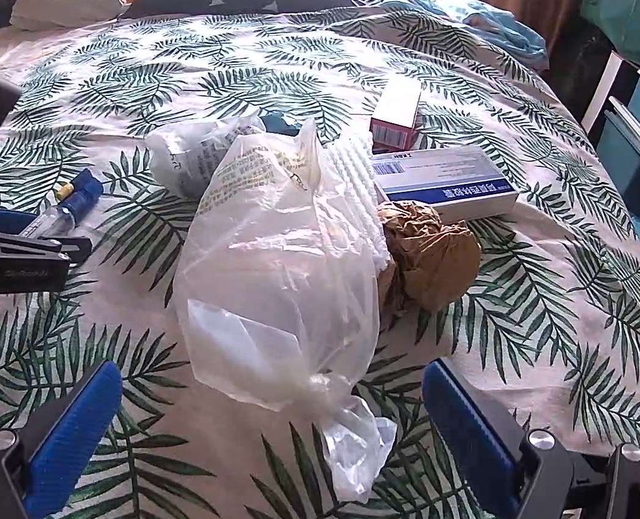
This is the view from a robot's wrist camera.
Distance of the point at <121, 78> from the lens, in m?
approx. 0.429 metres
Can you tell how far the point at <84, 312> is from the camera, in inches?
approx. 7.6 inches
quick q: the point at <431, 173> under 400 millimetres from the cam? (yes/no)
yes
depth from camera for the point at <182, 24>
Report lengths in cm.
approx. 64.6 centimetres
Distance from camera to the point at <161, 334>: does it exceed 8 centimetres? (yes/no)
yes
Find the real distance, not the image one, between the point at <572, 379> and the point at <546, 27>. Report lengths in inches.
approx. 77.0 inches
